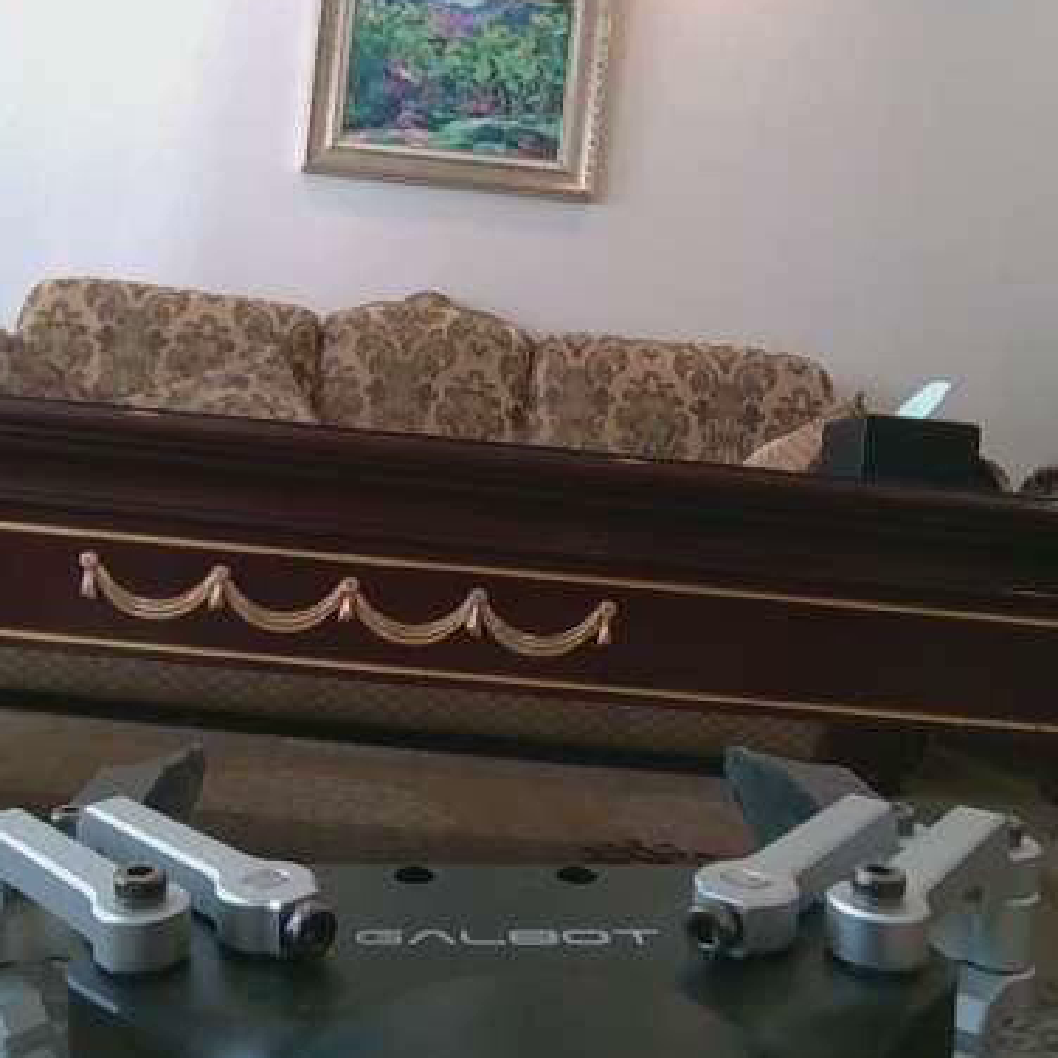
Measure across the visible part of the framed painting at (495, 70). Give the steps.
Physical size ≈ 78.4 cm
Opposite edges: (319, 52), (602, 81)
Size in the image = sqrt((602 - 319)^2 + (81 - 52)^2) = 284 px
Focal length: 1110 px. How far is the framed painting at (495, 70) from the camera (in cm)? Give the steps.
Depth = focal length * physical size / size in the image = 1110 * 78.4 / 284 = 306.4 cm
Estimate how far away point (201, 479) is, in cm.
92.8
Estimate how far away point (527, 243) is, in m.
3.048
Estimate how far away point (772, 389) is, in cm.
272.6
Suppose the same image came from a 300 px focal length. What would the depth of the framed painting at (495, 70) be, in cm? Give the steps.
Depth = focal length * physical size / size in the image = 300 * 78.4 / 284 = 82.8 cm
